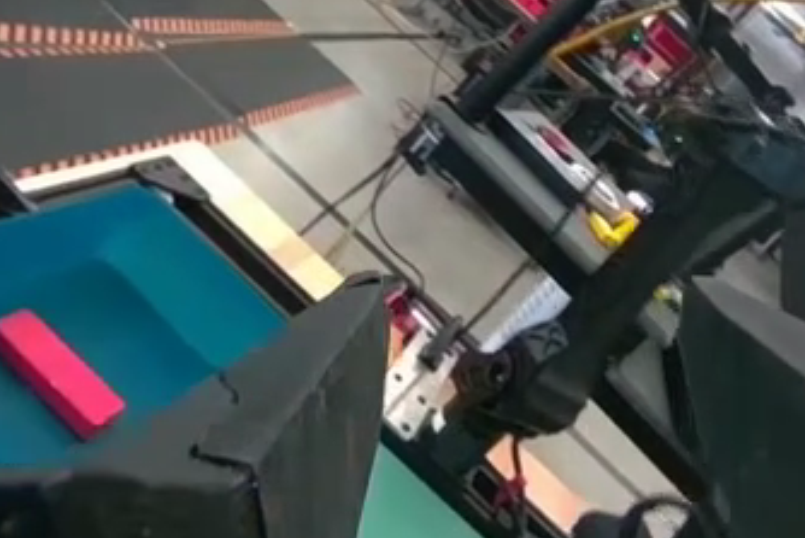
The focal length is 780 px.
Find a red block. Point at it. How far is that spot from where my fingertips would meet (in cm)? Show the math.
Where the fingertips would meet: pixel (539, 308), depth ≈ 11.0 cm
Red block: pixel (51, 370), depth ≈ 47.5 cm
Forward = object depth - fingertip depth = 47.5 - 11.0 = 36.5 cm
Right of the fingertips ≈ -26.5 cm
Down from the fingertips ≈ 10.3 cm
Distance = sqrt(forward^2 + right^2 + down^2) = sqrt(36.5^2 + (-26.5)^2 + 10.3^2) = 46.3 cm
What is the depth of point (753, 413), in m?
0.082
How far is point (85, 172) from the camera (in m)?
0.656
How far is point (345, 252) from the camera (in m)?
2.721
